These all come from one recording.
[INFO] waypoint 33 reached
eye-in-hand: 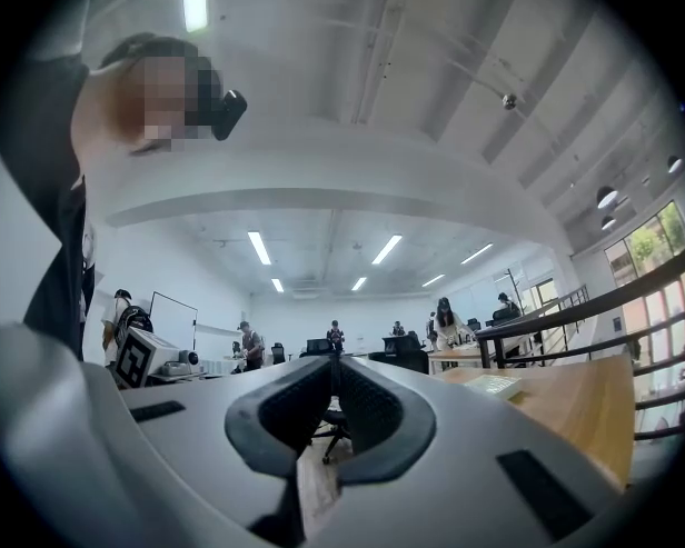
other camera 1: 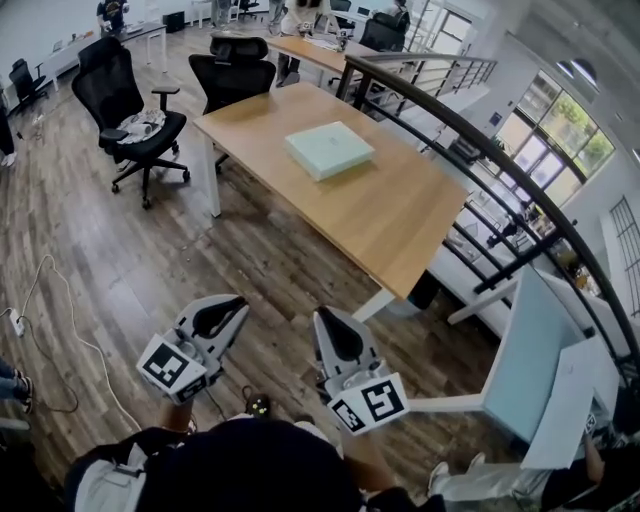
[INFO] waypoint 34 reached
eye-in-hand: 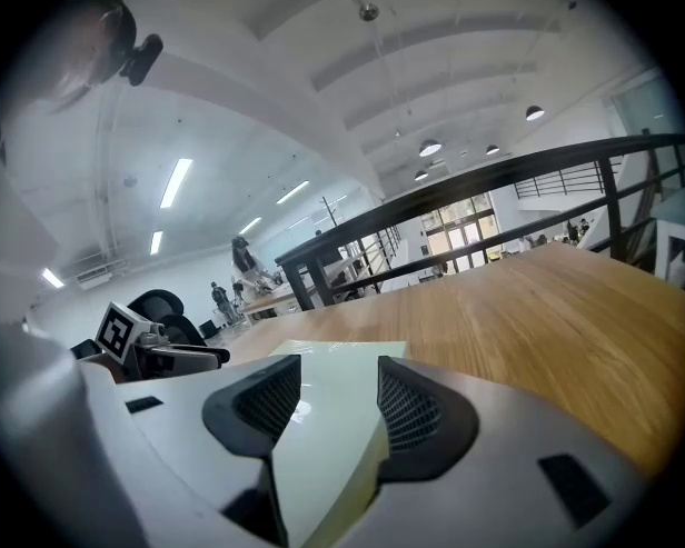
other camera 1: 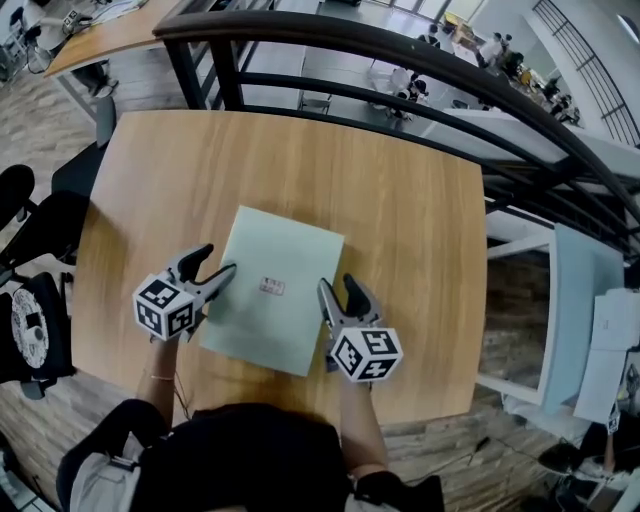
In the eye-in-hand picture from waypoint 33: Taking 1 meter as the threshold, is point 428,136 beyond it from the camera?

yes

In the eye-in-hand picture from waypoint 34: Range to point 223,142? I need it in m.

2.32

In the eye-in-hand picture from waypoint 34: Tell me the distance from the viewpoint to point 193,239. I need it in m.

4.43

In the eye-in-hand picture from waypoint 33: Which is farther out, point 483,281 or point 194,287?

point 483,281

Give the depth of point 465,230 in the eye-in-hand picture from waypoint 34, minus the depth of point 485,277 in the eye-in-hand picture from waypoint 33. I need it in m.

1.77

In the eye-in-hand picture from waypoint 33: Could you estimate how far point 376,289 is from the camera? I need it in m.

6.72

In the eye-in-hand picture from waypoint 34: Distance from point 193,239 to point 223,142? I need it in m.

3.67

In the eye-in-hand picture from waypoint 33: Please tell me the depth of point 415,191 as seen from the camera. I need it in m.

1.40

